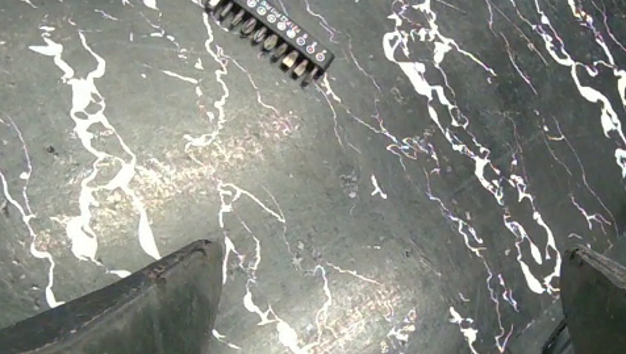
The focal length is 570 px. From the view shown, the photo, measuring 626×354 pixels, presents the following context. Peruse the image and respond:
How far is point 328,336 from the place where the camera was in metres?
0.314

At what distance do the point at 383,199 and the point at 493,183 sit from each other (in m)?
0.087

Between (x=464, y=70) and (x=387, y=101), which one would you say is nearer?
(x=387, y=101)

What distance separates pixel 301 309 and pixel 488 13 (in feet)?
0.847

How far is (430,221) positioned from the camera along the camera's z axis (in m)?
0.354

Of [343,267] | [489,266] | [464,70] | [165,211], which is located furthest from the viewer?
[464,70]

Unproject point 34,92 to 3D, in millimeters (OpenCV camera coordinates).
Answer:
(-131, -40, 294)

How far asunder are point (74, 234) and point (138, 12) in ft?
0.401

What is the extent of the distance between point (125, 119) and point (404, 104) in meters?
0.167

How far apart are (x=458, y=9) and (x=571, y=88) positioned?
114 mm

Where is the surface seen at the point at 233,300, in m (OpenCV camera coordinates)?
(-0.040, 0.064, 0.302)

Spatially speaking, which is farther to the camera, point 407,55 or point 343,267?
point 407,55

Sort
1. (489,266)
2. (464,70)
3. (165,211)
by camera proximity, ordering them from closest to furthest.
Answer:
(165,211) → (489,266) → (464,70)

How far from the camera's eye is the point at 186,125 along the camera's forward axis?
315mm

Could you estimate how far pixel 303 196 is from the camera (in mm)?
329

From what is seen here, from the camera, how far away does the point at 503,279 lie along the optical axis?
1.190ft

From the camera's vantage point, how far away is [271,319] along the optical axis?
30.6 centimetres

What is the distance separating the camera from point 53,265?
27.9cm

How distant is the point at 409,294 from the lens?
337 millimetres

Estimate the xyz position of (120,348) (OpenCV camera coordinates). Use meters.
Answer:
(-0.032, 0.029, 0.101)

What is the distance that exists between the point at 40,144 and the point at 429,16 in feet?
0.827

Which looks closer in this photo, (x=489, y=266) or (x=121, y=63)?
(x=121, y=63)

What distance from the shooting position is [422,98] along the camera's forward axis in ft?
1.226
